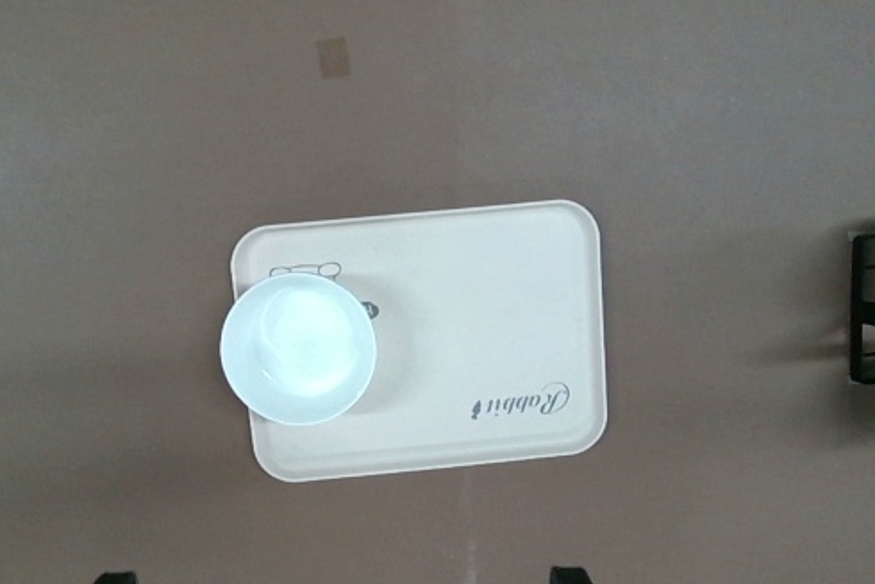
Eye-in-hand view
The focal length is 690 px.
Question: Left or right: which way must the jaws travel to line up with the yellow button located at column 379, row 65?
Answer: The camera can't see the yellow button from here.

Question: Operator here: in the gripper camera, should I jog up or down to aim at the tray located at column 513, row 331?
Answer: Go up.

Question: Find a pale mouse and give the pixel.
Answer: This image doesn't seem to have a pale mouse in it.

